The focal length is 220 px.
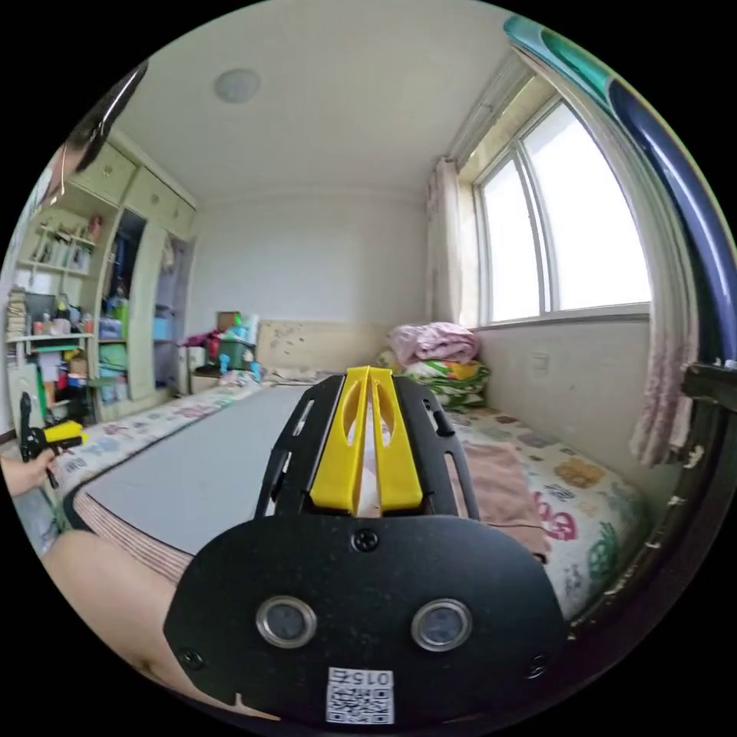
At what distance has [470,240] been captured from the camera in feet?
6.689
